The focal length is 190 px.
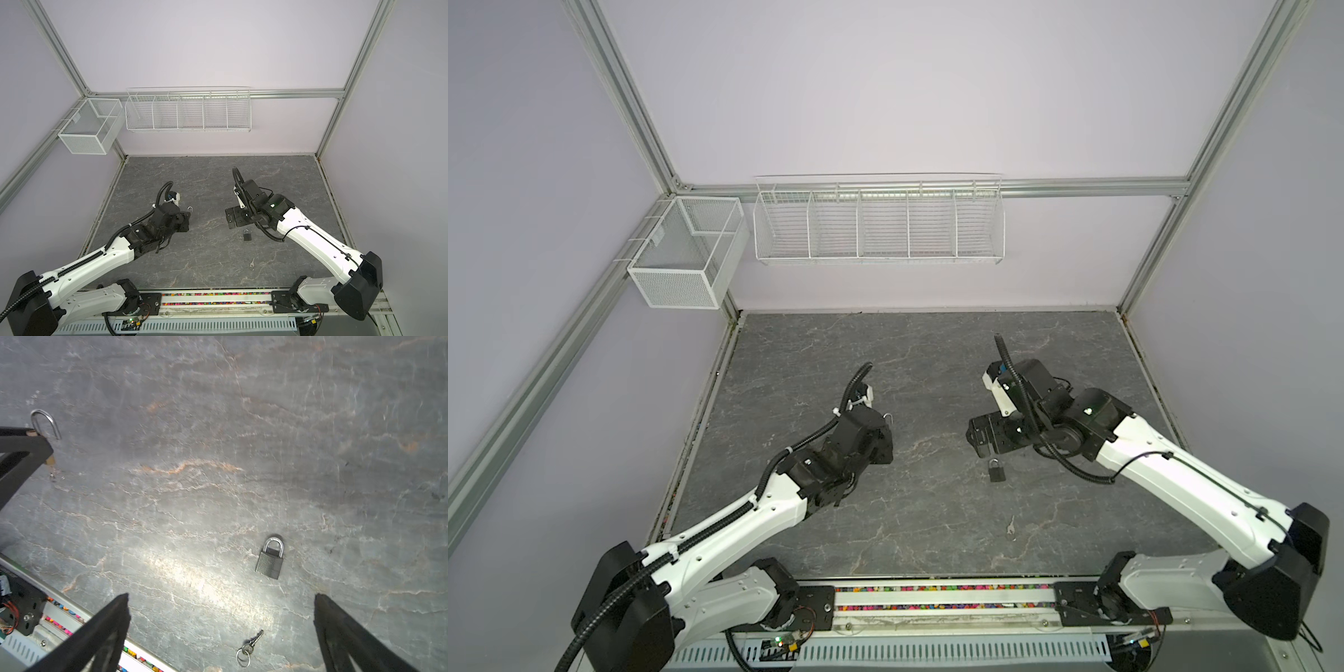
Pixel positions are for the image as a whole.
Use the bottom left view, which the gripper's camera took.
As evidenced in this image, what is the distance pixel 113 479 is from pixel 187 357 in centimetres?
22.9

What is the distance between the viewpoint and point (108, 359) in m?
0.34

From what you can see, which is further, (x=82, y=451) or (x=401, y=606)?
(x=82, y=451)

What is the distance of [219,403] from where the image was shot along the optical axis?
295mm

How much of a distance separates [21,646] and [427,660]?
61.8 centimetres

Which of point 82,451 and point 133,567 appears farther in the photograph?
point 82,451

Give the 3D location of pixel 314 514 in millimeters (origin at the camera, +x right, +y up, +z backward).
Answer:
(127, -13, -265)

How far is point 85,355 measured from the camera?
34.5 centimetres

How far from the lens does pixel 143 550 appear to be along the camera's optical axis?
1.010 feet

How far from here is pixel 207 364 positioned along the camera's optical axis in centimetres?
30.1

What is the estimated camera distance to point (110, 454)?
1.069 feet

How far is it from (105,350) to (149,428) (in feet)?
0.58

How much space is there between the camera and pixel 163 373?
12.37 inches

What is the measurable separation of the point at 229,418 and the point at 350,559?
0.26m

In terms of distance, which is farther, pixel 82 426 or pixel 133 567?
pixel 82 426

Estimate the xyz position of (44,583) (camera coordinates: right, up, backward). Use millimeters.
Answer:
(-328, -135, -342)

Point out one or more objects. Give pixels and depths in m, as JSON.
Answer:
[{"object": "small square metal padlock", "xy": [269, 564], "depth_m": 0.259}, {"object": "little ringed metal key", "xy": [249, 647], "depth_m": 0.273}]

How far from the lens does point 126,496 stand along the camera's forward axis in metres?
0.32
